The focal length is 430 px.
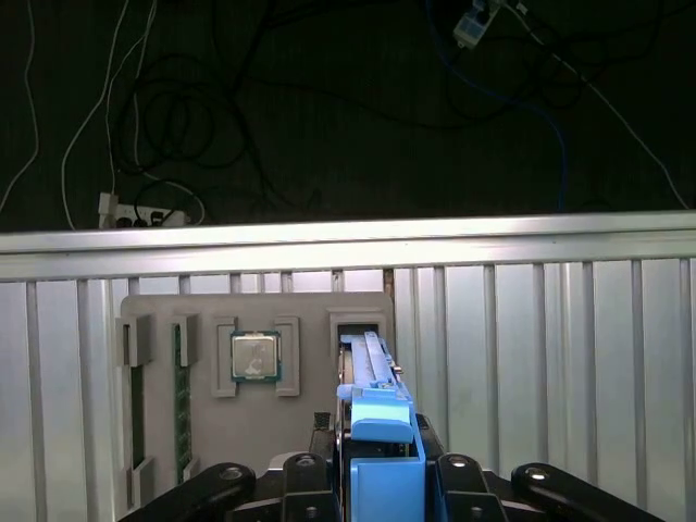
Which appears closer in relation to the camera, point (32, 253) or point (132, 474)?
point (132, 474)

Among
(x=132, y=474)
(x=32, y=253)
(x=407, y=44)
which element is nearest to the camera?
(x=132, y=474)

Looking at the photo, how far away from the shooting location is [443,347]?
340mm

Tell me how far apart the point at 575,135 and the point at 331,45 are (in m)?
0.712

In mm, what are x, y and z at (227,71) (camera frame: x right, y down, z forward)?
(-325, -528, 1154)

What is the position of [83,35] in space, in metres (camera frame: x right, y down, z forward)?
(-0.723, -0.632, 1.161)

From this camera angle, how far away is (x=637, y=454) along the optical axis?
34.4 centimetres

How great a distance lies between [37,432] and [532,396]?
39.1cm

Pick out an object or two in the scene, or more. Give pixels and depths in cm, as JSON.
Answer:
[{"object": "silver-black metal disk", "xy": [346, 369], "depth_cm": 19.7}, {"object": "square silver processor chip", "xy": [256, 357], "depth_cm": 31.5}]

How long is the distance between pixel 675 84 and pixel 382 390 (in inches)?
57.81

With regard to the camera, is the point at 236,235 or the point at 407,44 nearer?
the point at 236,235

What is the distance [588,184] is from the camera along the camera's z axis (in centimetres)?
117.6

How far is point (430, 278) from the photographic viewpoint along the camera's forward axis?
0.338 m

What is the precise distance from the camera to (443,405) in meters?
0.340

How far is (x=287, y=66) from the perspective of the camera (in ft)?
3.784

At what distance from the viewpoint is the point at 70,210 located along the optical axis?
1160 mm

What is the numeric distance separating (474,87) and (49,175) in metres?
1.185

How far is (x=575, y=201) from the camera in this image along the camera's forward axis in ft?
3.858
